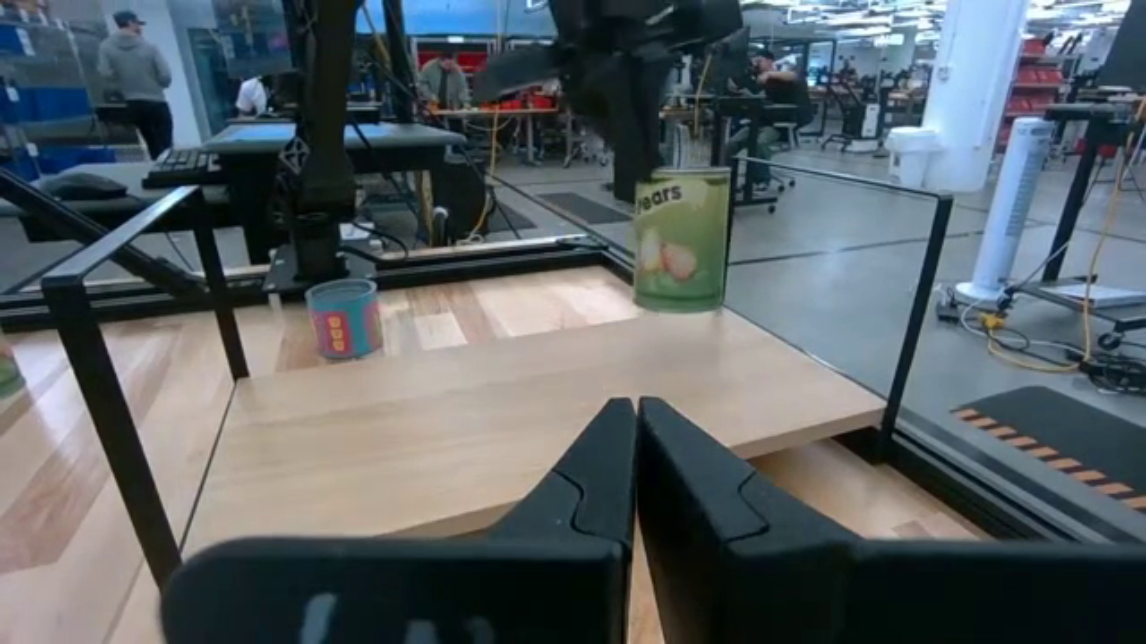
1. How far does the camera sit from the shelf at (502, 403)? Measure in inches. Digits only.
14.5
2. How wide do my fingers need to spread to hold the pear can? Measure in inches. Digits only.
2.7
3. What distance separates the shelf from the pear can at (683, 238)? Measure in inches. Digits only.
7.0
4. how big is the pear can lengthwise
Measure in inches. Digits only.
4.1
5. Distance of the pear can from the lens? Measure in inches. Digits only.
16.7
